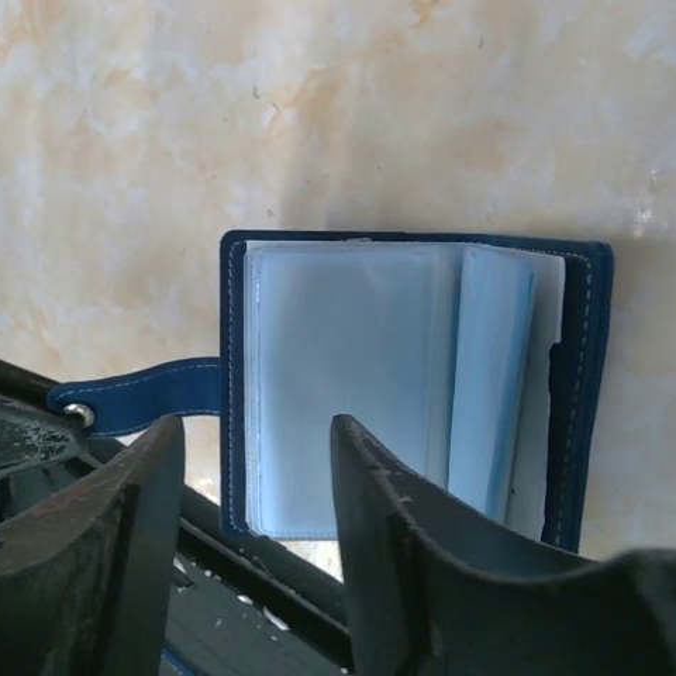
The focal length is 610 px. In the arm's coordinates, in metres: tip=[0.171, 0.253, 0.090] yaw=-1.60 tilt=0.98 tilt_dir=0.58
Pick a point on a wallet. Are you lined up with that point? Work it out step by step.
Wallet: at (428, 331)
Spot straight below the gripper: (342, 401)
Error right in the image ≈ 0.017 m
Error up in the image ≈ 0.021 m
Image right, in the arm's axes = (cos(yaw), sin(yaw)) = (cos(-1.60), sin(-1.60)) = (-0.029, -1.000)
Image up, in the arm's axes = (-sin(yaw), cos(yaw)) = (1.000, -0.029)
Move = error right · image right + error up · image up = 0.017 · (-0.029, -1.000) + 0.021 · (1.000, -0.029) = (0.021, -0.018) m
Goal = tip + move = (0.171, 0.253) + (0.021, -0.018) = (0.192, 0.235) m
Distance to move = √(0.021² + (-0.018)²) = 0.028 m
Lined up (within 0.02 m)? 0.028 ≥ 0.02, so no
